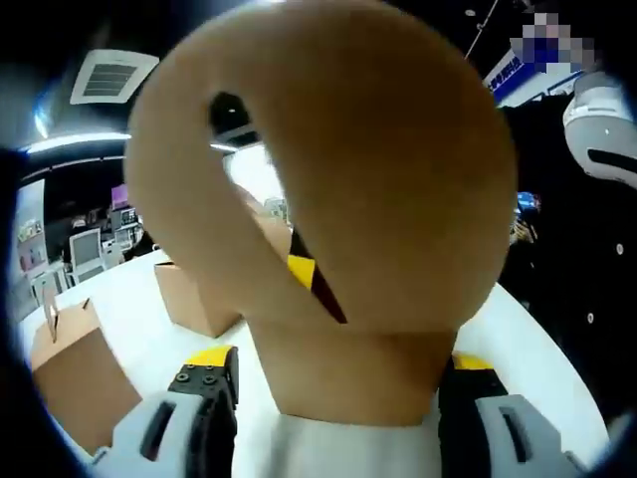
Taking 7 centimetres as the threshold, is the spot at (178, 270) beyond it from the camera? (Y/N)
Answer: Y.
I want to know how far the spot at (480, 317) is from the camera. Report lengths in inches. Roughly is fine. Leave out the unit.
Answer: 8
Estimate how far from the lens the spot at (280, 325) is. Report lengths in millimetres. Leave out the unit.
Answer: 76
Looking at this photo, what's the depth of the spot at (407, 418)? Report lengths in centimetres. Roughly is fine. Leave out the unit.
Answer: 9
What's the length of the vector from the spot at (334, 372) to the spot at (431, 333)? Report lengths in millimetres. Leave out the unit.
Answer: 44
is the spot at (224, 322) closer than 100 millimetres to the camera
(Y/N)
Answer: N.
